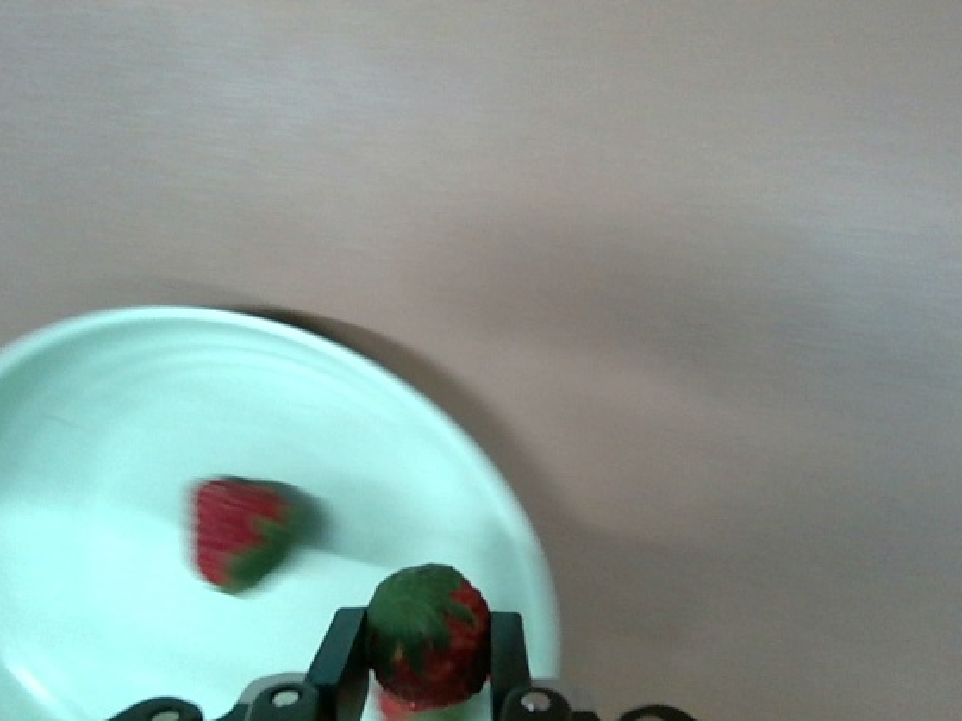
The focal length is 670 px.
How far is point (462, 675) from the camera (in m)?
0.141
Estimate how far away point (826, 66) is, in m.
0.165
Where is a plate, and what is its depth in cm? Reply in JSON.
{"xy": [33, 432], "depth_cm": 20.2}
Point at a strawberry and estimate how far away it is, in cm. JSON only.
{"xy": [426, 632], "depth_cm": 14.0}
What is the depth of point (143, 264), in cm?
19.4
